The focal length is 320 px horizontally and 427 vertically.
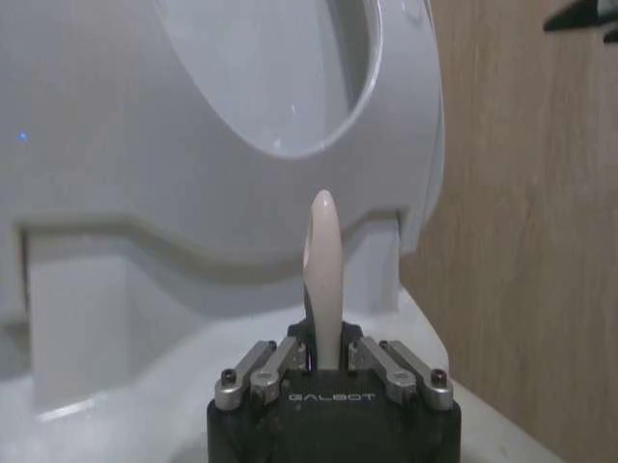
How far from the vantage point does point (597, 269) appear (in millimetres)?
457

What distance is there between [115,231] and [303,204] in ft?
0.47

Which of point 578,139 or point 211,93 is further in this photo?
point 578,139

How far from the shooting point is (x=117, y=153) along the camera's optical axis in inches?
7.34

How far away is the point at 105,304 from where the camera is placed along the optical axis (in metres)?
0.21

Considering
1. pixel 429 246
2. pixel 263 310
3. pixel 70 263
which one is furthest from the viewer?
pixel 429 246

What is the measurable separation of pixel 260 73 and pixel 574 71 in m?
0.49

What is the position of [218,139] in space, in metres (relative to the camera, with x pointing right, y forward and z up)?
(-0.067, 0.225, 0.053)

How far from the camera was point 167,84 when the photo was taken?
0.20 m

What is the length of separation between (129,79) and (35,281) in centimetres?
10.5

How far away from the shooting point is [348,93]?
34.0cm

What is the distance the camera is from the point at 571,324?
1.583 feet

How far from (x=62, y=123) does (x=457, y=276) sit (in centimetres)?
64.7

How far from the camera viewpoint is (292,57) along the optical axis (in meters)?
0.34

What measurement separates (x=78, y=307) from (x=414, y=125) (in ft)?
0.99

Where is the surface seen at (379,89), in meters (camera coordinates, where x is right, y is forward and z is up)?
(0.064, 0.293, 0.105)

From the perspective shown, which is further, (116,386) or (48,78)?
(116,386)

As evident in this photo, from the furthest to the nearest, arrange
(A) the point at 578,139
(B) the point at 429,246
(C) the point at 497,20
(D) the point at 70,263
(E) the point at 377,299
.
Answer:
(B) the point at 429,246 > (C) the point at 497,20 > (A) the point at 578,139 > (E) the point at 377,299 > (D) the point at 70,263

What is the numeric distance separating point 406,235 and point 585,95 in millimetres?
359

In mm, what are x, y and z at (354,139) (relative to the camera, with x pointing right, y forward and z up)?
(40, 289, 68)

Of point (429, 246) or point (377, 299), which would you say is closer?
point (377, 299)

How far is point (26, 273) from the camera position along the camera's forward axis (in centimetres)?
18.4

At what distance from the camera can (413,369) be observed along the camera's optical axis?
0.442 feet
